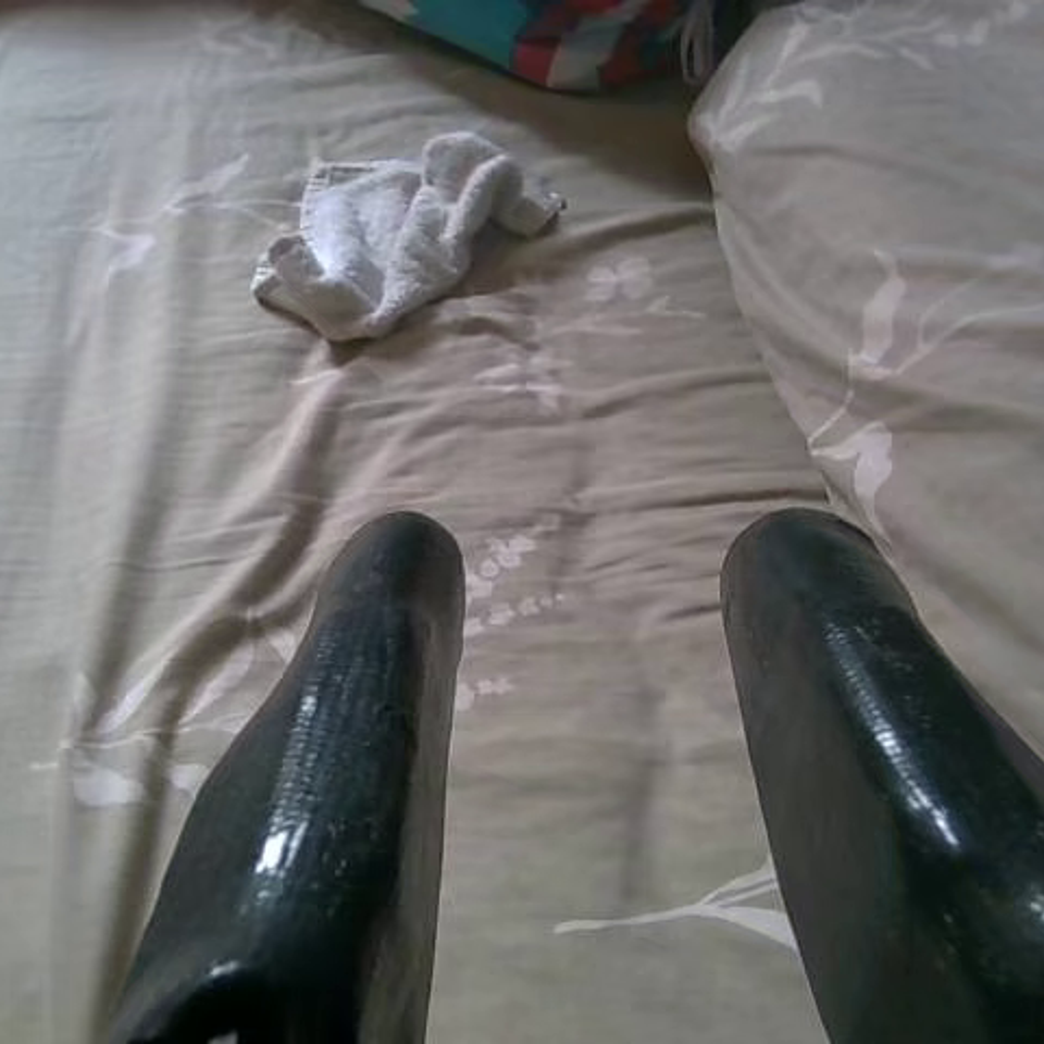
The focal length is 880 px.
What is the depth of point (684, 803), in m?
0.36
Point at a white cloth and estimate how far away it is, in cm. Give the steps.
Pixel: (379, 249)
Opposite edges: (266, 303), (499, 150)
Apparent size = sqrt((499 - 266)^2 + (303 - 150)^2) = 279 px
Physical size: about 17.9 cm
Distance from the camera = focal length * physical size / apparent size = 880 * 17.9 / 279 = 56.5 cm
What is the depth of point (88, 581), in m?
0.44
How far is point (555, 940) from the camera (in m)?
0.33
